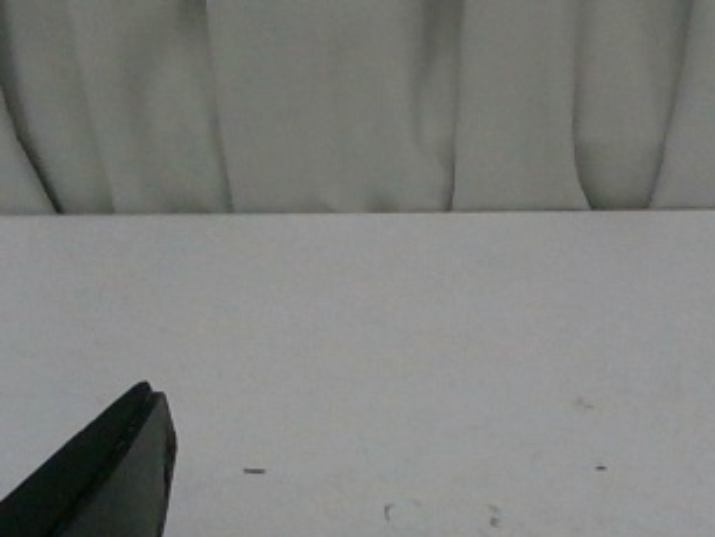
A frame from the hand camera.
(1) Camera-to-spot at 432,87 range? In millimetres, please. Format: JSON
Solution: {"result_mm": 548}
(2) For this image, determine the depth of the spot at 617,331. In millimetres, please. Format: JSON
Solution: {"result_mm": 503}
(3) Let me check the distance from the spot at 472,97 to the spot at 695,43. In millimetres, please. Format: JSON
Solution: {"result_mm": 130}
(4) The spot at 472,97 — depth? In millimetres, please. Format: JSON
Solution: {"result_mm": 539}
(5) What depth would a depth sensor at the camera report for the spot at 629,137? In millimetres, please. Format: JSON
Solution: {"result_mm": 560}
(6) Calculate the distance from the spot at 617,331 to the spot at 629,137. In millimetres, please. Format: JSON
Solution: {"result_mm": 131}
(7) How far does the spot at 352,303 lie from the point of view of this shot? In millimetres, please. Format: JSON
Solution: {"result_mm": 539}
